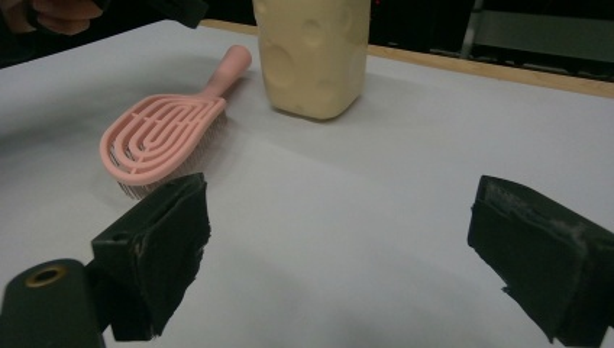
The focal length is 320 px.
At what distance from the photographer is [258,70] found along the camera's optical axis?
40.1 cm

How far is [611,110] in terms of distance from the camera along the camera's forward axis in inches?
11.29

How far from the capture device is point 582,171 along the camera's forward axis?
0.746 ft

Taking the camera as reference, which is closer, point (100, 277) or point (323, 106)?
point (100, 277)

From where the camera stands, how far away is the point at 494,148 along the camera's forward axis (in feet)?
0.831

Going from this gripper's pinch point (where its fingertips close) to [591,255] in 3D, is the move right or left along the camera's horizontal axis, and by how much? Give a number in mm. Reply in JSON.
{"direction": "right", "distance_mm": 43}

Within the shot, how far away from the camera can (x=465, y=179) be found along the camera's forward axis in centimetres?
22.8

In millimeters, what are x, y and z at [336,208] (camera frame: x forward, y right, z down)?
(213, 20, 23)

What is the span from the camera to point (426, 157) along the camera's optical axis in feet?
0.818

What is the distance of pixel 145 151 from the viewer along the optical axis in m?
0.223

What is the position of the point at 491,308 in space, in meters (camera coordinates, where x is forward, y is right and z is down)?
(0.156, 0.092, 0.067)

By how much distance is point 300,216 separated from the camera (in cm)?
20.8

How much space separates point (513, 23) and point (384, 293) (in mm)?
1645

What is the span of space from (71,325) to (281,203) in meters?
0.172

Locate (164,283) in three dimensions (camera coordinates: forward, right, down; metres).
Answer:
(0.069, -0.031, 0.024)

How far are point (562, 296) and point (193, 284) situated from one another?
164mm

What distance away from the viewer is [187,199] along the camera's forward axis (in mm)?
79

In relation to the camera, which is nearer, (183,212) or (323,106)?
(183,212)

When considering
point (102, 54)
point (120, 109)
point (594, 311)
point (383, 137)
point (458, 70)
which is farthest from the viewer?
point (102, 54)

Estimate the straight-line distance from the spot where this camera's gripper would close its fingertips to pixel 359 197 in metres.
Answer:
0.111

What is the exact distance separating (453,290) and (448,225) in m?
0.045

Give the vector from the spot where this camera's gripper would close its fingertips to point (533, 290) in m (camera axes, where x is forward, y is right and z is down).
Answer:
(-0.043, 0.042, 0.020)

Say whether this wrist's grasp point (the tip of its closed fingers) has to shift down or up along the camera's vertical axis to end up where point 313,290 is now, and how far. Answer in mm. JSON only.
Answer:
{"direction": "down", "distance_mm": 56}

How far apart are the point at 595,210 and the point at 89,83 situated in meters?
0.520

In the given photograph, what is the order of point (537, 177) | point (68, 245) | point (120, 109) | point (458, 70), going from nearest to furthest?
point (68, 245), point (537, 177), point (120, 109), point (458, 70)

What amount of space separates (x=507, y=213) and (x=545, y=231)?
0.035ft
